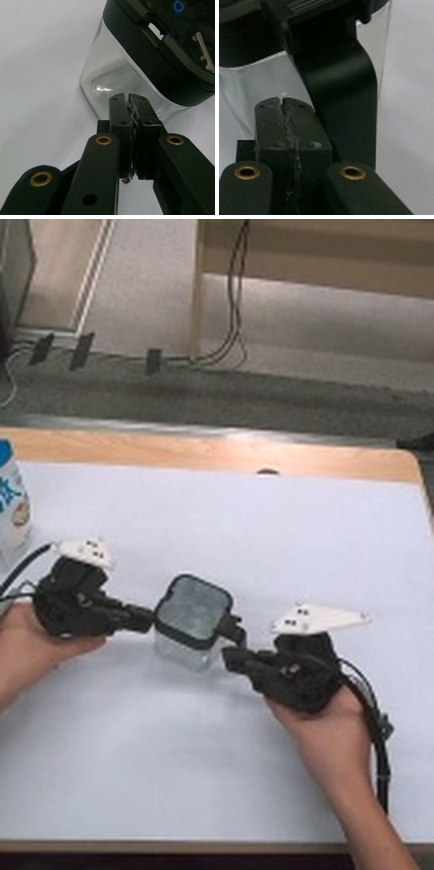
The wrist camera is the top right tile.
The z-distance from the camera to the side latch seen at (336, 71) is 8.1 centimeters.
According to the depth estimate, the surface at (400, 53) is 18.4 centimeters from the camera.
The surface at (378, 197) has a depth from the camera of 6.6 centimeters.
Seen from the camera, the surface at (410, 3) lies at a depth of 20.6 centimeters.
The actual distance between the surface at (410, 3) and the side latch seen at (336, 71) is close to 14.5 centimeters.
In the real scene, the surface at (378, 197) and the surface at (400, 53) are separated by 13.1 centimeters, point to point.
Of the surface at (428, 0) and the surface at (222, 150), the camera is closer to the surface at (222, 150).
